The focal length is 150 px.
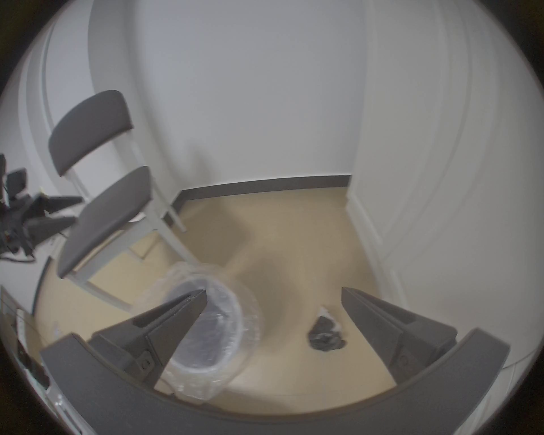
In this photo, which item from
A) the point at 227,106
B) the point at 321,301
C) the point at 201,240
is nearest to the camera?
the point at 321,301

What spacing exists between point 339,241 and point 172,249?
2.820 ft

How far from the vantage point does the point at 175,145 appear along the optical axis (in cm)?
70.6

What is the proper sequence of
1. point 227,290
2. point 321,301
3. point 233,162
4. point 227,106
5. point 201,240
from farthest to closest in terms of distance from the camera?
point 233,162, point 201,240, point 227,106, point 321,301, point 227,290

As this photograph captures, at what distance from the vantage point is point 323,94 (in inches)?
21.19

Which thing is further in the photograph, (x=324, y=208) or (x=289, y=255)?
(x=324, y=208)

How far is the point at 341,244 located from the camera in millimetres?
628

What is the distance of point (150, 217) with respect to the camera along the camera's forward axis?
29.8 centimetres

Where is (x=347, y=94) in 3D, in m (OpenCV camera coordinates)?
(0.363, -0.591, 0.521)

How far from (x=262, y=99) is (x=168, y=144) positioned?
1.948 ft

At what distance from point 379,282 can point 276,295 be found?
0.403m

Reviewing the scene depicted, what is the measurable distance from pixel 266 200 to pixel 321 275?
53.8 cm

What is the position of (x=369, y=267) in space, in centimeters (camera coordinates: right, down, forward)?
(41.2, 21.0, 52.8)

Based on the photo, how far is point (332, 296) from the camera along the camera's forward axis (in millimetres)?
477

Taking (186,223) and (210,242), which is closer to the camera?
(210,242)

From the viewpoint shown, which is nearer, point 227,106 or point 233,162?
point 227,106

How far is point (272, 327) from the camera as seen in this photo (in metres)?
0.430

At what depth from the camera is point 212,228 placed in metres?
0.780

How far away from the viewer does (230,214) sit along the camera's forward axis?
843 millimetres

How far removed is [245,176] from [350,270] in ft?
2.480

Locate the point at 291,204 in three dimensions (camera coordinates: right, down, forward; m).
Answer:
(0.114, -0.077, 0.849)

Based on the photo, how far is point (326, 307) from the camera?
1.490 feet

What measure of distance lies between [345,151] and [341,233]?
1.529 feet
